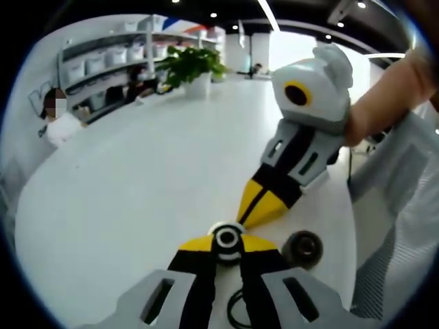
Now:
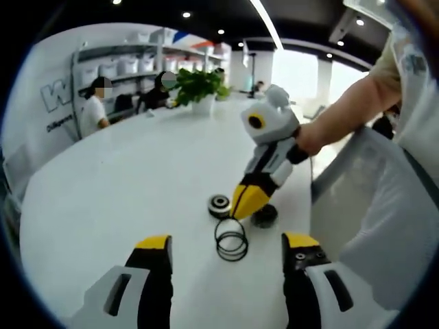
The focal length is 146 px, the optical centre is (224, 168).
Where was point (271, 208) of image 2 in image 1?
[314, 240]
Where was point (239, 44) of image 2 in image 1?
[233, 27]
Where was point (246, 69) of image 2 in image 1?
[243, 50]
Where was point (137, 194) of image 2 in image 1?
[107, 216]
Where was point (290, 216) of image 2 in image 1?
[332, 243]
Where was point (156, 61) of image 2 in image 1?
[145, 49]
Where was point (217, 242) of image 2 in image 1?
[228, 311]
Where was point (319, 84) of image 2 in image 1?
hidden
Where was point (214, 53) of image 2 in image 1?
[207, 36]
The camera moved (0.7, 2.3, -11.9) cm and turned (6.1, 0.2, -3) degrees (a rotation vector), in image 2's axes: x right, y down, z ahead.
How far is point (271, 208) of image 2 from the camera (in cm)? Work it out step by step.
In image 1: (314, 240)
Lens distortion: too large to triangulate
Depth by eye ≈ 22.1 cm
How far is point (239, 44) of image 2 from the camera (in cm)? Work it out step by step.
In image 1: (233, 27)
Lens distortion: too large to triangulate
Depth by eye ≈ 397.8 cm
